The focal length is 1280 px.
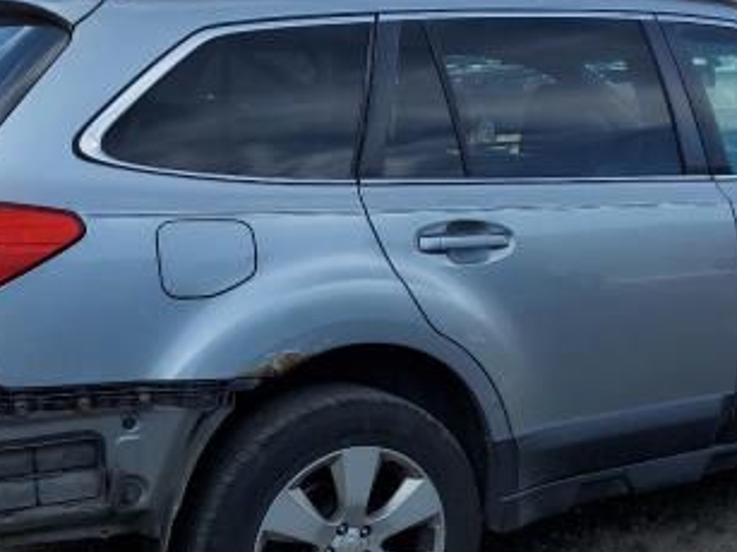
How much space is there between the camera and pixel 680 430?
3.72m

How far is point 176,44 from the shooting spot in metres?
3.12

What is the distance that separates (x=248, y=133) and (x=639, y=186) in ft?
3.84

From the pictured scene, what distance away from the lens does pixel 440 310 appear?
3230 mm

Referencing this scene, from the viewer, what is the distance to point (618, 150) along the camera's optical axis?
366 centimetres

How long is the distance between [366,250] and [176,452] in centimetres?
67

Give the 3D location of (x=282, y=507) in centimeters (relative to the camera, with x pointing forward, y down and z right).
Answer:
(306, 55, -21)

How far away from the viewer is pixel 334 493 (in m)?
3.17

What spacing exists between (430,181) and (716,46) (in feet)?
3.96

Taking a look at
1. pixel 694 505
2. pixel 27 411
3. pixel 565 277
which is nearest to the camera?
pixel 27 411

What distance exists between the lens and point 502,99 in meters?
3.53

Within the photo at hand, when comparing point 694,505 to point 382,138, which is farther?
point 694,505

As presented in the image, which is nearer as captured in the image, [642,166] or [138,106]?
[138,106]

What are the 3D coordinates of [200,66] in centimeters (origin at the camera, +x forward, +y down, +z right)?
(314, -51, -40)

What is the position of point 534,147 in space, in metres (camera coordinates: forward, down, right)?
(3.54, -0.36, 0.46)

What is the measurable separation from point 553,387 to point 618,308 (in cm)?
29

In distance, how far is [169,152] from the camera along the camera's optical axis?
3.04 m

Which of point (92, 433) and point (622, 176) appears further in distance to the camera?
point (622, 176)

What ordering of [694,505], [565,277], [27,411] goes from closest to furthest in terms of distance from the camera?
[27,411]
[565,277]
[694,505]

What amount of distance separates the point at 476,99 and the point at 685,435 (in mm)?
1179

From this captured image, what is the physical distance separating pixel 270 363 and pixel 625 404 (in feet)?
3.75

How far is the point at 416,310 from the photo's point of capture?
10.5 feet

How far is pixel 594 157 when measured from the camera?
3614 millimetres
